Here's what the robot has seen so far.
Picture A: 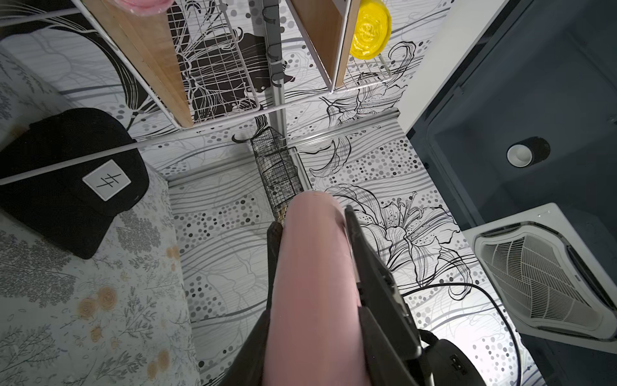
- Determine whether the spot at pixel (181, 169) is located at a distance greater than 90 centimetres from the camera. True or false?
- false
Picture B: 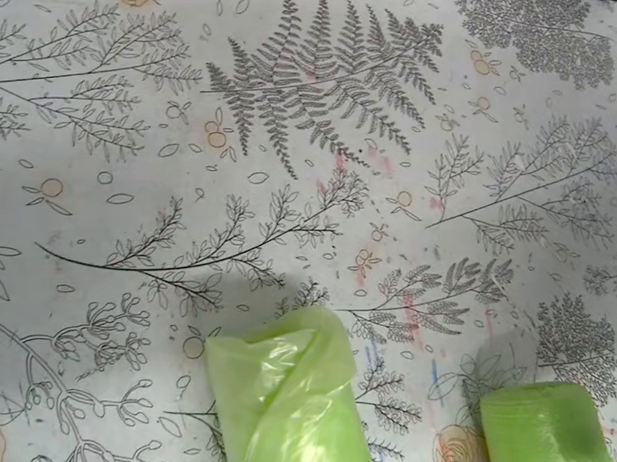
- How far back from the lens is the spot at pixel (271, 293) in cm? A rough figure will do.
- 25 centimetres
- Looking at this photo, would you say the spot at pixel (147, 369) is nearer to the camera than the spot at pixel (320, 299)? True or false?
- true
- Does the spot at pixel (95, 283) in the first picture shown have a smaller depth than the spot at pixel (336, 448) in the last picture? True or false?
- false
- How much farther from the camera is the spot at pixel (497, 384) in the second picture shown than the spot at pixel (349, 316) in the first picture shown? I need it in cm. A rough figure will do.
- 20 centimetres
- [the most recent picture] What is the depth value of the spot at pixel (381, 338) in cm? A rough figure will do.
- 26 centimetres
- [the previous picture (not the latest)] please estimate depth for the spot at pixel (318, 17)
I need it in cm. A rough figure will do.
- 23 centimetres
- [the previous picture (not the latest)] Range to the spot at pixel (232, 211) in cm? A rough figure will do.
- 79 centimetres
